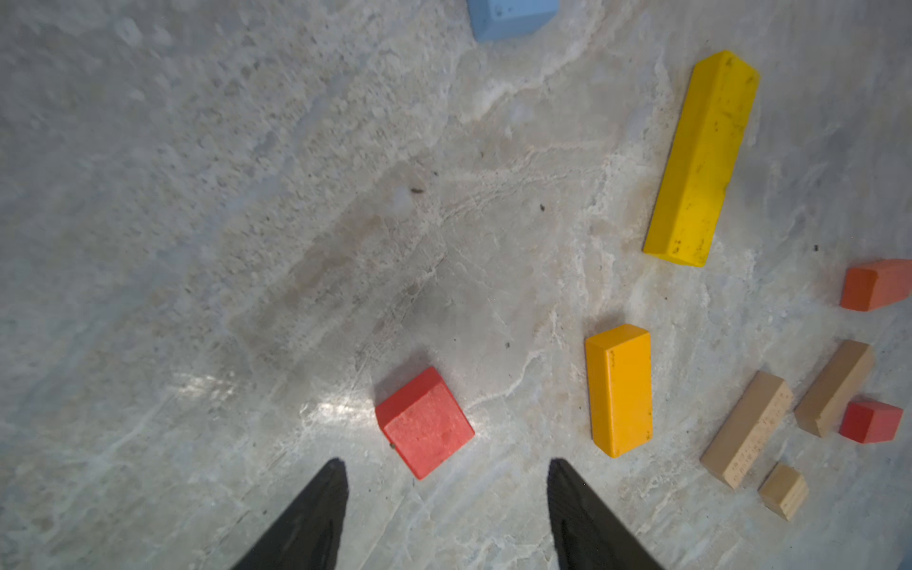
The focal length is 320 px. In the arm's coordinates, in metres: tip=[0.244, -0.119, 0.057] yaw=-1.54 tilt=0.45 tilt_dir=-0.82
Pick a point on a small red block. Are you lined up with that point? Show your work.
Small red block: at (422, 420)
Spot straight below the gripper: (421, 413)
Error right in the picture ~ 0.000 m
Error up in the picture ~ -0.003 m
Picture right, in the arm's axes = (cos(yaw), sin(yaw)) = (cos(-1.54), sin(-1.54)) = (0.031, -1.000)
Picture up, in the arm's axes = (-sin(yaw), cos(yaw)) = (1.000, 0.031)
Move = error right * picture right + error up * picture up = 0.000 * (0.031, -1.000) + (-0.003) * (1.000, 0.031) = (-0.003, 0.000) m
New position = tip + move = (0.244, -0.119) + (-0.003, 0.000) = (0.241, -0.119) m
Distance to move = sqrt((-0.003)**2 + 0.000**2) = 0.003 m
Lined up (within 0.02 m)? 0.003 < 0.02, so yes
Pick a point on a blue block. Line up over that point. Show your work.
Blue block: at (495, 24)
Spot straight below the gripper: (421, 413)
Error right in the picture ~ 0.028 m
Error up in the picture ~ 0.131 m
Picture right, in the arm's axes = (cos(yaw), sin(yaw)) = (cos(-1.54), sin(-1.54)) = (0.031, -1.000)
Picture up, in the arm's axes = (-sin(yaw), cos(yaw)) = (1.000, 0.031)
Move = error right * picture right + error up * picture up = 0.028 * (0.031, -1.000) + 0.131 * (1.000, 0.031) = (0.132, -0.024) m
New position = tip + move = (0.244, -0.119) + (0.132, -0.024) = (0.376, -0.143) m
Distance to move = sqrt(0.132**2 + (-0.024)**2) = 0.134 m
Already lined up (within 0.02 m)? 0.134 >= 0.02, so no
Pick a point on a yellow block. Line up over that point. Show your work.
Yellow block: at (726, 80)
Spot straight below the gripper: (421, 413)
Error right in the picture ~ 0.147 m
Error up in the picture ~ 0.130 m
Picture right, in the arm's axes = (cos(yaw), sin(yaw)) = (cos(-1.54), sin(-1.54)) = (0.031, -1.000)
Picture up, in the arm's axes = (-sin(yaw), cos(yaw)) = (1.000, 0.031)
Move = error right * picture right + error up * picture up = 0.147 * (0.031, -1.000) + 0.130 * (1.000, 0.031) = (0.135, -0.143) m
New position = tip + move = (0.244, -0.119) + (0.135, -0.143) = (0.379, -0.262) m
Distance to move = sqrt(0.135**2 + (-0.143)**2) = 0.197 m
Already lined up (within 0.02 m)? 0.197 >= 0.02, so no
